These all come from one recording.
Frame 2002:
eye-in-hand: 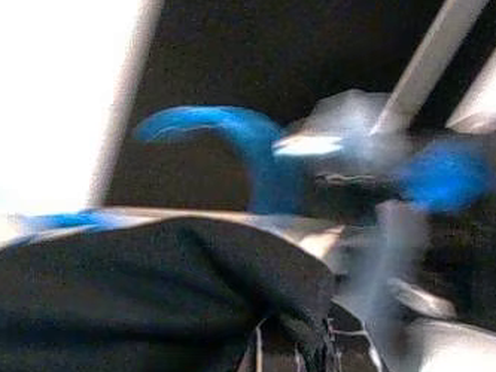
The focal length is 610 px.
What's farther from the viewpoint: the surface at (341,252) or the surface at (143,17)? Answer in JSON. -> {"estimate": "surface at (143,17)"}
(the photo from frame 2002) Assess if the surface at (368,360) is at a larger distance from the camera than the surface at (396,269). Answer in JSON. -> {"estimate": false}
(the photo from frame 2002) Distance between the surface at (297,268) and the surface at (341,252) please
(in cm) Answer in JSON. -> {"estimate_cm": 6.0}
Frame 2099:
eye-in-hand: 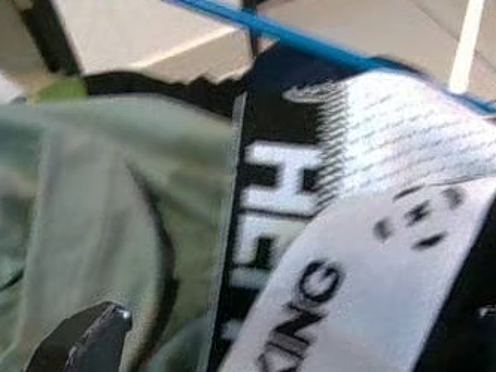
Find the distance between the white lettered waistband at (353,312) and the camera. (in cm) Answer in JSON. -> {"estimate_cm": 11.8}
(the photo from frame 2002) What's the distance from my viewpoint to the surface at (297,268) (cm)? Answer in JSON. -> {"estimate_cm": 9.3}
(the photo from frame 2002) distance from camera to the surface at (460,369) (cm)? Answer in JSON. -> {"estimate_cm": 18.6}
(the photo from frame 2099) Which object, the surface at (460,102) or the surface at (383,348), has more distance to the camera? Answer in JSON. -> {"estimate": "surface at (460,102)"}
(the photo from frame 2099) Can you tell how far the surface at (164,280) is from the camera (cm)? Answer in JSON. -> {"estimate_cm": 18.2}
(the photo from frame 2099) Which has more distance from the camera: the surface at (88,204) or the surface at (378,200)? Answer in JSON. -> {"estimate": "surface at (88,204)"}
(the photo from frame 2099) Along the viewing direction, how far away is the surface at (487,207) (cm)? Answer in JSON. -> {"estimate_cm": 12.1}
